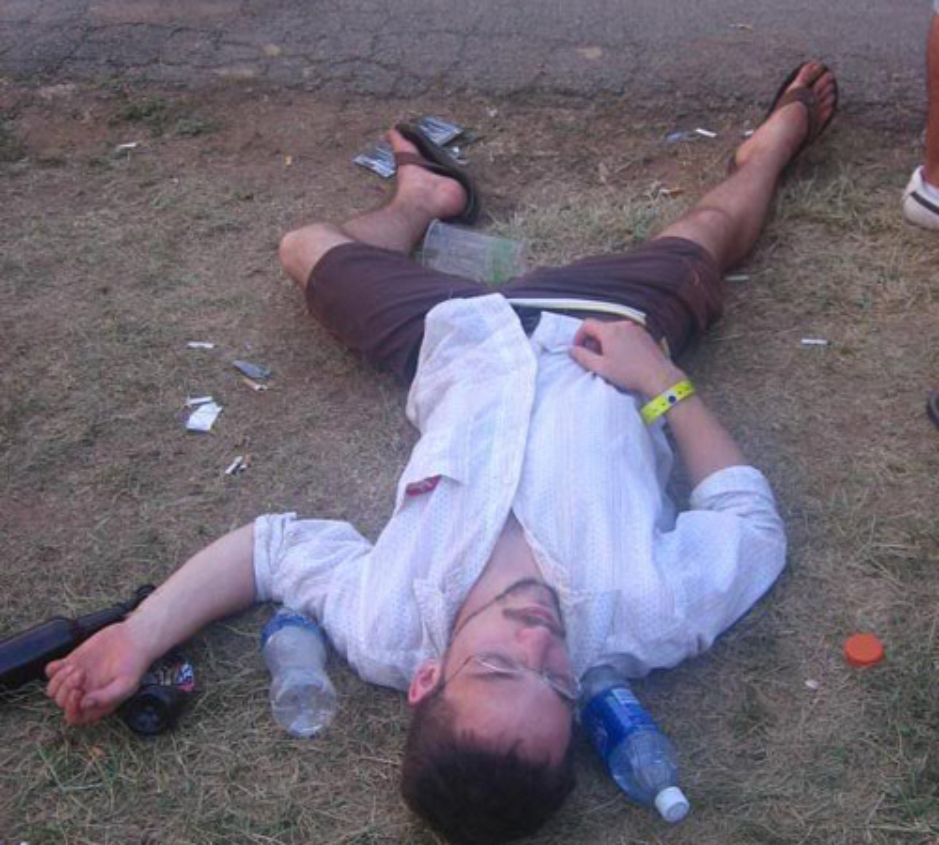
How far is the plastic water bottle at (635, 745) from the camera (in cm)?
225.8
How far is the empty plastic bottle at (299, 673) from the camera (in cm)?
247.3
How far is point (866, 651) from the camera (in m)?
2.463
